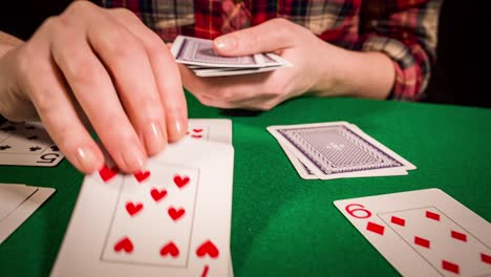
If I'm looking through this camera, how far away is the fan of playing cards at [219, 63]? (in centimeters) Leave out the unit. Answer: 24.3
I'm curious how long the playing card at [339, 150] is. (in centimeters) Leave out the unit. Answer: 9.3
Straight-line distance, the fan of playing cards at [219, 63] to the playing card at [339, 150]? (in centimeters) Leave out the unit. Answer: 9.1
